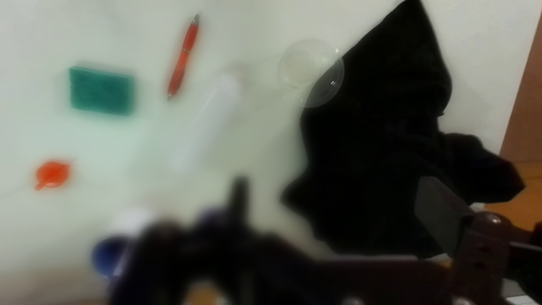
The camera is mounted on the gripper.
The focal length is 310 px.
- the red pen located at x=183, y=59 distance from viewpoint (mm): 462
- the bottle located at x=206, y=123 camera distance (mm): 491
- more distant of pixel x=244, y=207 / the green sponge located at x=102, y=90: green sponge located at x=102, y=90
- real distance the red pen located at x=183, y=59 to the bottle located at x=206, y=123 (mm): 100
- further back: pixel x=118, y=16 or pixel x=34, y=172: pixel x=34, y=172
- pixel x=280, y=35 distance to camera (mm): 479
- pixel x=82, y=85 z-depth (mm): 442
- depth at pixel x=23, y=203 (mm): 532
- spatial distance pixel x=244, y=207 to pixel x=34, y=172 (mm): 540
